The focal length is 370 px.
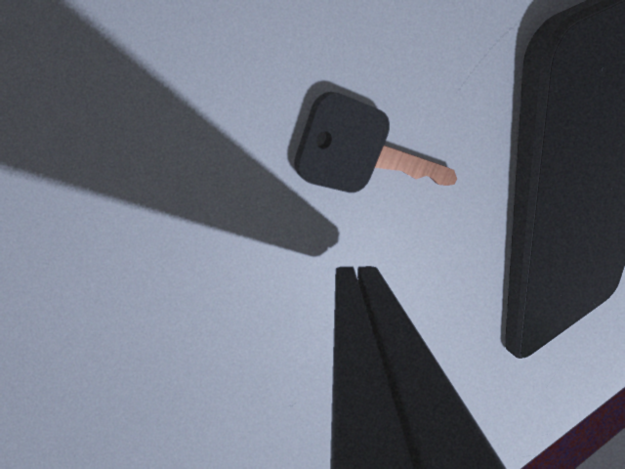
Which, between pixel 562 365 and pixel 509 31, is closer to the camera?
pixel 509 31

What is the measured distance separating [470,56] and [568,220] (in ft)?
0.260

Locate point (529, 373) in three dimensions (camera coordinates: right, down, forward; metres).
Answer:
(0.122, 0.078, 0.209)

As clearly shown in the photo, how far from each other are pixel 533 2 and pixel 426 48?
0.115 ft

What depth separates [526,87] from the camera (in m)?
0.104

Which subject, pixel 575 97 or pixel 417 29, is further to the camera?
pixel 575 97

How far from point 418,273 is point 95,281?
0.307ft

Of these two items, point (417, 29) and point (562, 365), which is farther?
point (562, 365)

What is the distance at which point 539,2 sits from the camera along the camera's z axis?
0.318 feet

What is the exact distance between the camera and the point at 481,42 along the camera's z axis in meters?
0.095

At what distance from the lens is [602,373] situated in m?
0.271

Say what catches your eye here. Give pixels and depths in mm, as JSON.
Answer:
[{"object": "key", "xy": [354, 147], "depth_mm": 88}, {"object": "phone", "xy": [568, 175], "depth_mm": 124}]

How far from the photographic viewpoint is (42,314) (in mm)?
76

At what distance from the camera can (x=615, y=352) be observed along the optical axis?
26.3 cm

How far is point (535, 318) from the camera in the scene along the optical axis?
16.1 centimetres

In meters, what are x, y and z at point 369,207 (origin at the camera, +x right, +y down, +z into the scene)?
(0.016, -0.007, 0.102)

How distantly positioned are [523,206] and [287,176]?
0.284 ft

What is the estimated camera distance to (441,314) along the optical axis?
142 mm
